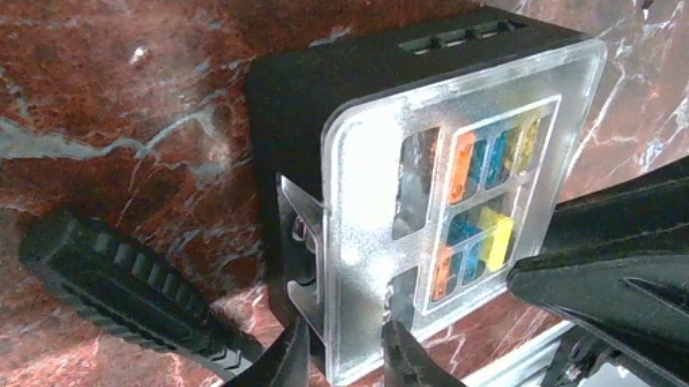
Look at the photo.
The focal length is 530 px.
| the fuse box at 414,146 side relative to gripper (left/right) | right |
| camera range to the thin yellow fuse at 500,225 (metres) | 0.15 |
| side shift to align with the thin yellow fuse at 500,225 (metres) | 0.05 right |
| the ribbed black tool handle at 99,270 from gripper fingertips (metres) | 0.06 |
